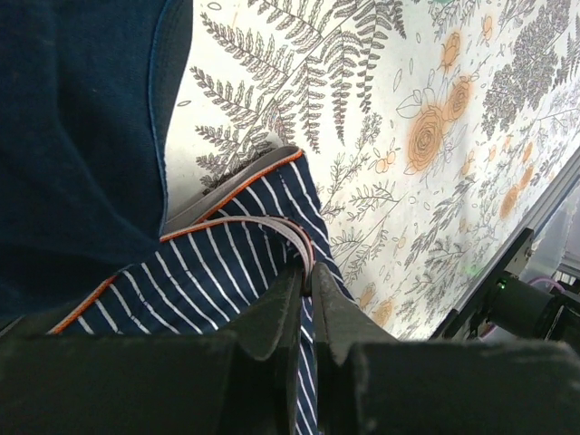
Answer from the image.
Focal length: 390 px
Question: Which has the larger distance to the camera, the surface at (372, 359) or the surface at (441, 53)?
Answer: surface at (441, 53)

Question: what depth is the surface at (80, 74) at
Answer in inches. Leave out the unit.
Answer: 3.1

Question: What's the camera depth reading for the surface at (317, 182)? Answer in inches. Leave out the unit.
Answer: 8.0

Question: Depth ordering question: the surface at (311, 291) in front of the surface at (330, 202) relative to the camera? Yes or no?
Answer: Yes

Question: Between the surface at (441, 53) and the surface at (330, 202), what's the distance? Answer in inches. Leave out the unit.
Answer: 4.6

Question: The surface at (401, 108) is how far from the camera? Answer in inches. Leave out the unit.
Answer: 8.9

